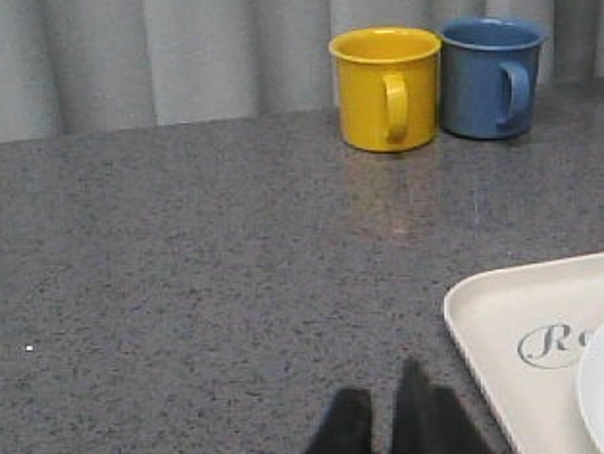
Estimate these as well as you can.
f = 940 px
Which is the more faraway one, the spot at pixel <179, 227> or the spot at pixel <60, 391>?
spot at pixel <179, 227>
What's the camera's distance to the spot at pixel <70, 387>? Report lengths in centimeters. A rough figure will do. Just the number.
43
Depth-wise, which is further back, the spot at pixel <414, 216> or the spot at pixel <385, 151>?
spot at pixel <385, 151>
How far is the spot at pixel <70, 387> away from the spot at pixel <431, 316>? Report lengths in centimeters. A rough figure will do. Just the number.
17
Work out how far the spot at pixel <352, 41> is from the camera's viewpoint. Report lengths in centimeters. A rough figure will do. Just the number.
67
